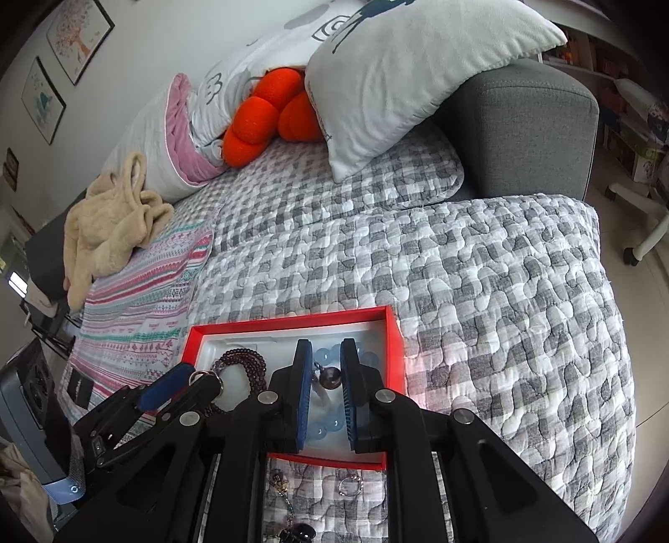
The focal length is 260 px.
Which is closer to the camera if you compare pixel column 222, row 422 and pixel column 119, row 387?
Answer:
pixel column 222, row 422
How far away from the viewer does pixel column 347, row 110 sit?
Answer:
0.281 m
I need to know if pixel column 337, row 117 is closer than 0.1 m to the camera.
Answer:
no
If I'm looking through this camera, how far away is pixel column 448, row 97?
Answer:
0.224 m
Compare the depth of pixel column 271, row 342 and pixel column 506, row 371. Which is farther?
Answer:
pixel column 271, row 342
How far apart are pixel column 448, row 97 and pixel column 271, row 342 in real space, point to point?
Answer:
0.330 m
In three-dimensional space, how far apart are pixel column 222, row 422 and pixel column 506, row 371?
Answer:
0.175 m
